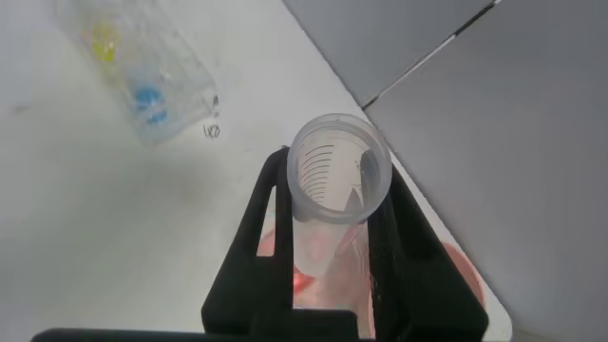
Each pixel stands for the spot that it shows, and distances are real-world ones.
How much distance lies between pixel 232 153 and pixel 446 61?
0.248m

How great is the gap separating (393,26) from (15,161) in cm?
40.0

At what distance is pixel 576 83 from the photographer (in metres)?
0.229

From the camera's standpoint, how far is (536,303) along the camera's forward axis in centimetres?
39.0

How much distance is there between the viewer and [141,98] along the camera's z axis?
0.312m

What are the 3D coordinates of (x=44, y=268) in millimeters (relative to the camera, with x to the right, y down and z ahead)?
(-239, 87, 283)

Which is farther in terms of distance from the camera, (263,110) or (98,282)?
(263,110)

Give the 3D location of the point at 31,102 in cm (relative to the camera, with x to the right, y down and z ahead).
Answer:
(-27.3, -7.3, 30.9)

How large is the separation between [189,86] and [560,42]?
346mm

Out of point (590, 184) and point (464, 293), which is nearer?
point (464, 293)

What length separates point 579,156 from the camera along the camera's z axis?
0.838 feet

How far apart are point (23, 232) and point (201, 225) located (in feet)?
0.521

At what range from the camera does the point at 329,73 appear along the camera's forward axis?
0.434 m

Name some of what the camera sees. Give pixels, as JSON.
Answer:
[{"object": "tube", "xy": [328, 237]}]

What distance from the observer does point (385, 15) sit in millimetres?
323

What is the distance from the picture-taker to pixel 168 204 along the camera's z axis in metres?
0.329

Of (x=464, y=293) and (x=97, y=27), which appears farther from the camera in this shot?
(x=97, y=27)

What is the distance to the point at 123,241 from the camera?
1.010 ft
